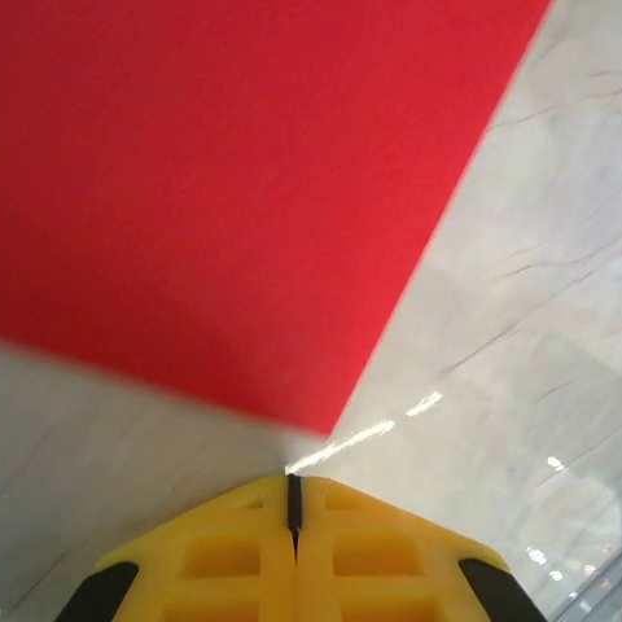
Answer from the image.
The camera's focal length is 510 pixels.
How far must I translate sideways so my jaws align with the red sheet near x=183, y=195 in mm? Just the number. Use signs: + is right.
-15

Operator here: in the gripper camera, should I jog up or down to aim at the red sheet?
up

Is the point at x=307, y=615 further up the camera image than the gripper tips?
no

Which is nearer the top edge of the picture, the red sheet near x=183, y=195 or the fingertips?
the red sheet near x=183, y=195

